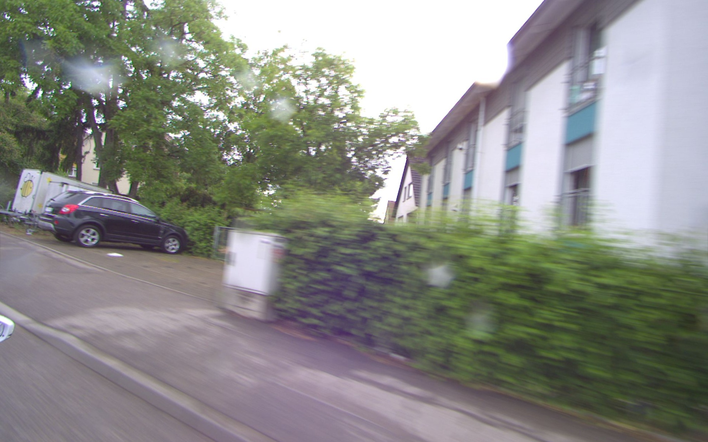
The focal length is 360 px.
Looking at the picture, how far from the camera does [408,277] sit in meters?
4.55

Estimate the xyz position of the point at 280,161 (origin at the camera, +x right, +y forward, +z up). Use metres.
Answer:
(-3.21, 15.61, 2.85)

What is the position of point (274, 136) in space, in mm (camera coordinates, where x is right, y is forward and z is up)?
(-3421, 15368, 3836)

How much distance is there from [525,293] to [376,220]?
6.80 feet

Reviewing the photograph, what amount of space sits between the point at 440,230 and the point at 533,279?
4.10 feet

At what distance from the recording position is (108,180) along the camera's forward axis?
64.4 ft

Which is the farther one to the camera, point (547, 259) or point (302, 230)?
point (302, 230)

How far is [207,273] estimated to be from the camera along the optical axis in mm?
9756

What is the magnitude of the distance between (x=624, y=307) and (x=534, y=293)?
0.79m

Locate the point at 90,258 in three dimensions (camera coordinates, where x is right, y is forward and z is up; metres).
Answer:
(-6.84, 9.39, -0.67)

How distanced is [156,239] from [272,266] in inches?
385

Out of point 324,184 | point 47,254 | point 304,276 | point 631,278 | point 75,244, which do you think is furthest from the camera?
point 324,184

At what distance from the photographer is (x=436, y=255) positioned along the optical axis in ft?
14.3

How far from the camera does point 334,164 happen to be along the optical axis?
15725 millimetres

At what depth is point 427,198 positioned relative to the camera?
21.3 meters

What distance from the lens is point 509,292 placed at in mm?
3796

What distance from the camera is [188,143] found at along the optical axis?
18026 millimetres

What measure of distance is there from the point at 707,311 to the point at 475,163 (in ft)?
39.8

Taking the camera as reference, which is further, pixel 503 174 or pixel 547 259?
pixel 503 174

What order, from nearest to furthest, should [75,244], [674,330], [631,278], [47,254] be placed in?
[674,330]
[631,278]
[47,254]
[75,244]

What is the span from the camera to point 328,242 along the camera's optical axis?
5030 mm

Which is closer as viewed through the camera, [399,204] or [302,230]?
[302,230]

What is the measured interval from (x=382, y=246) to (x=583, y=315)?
229 centimetres
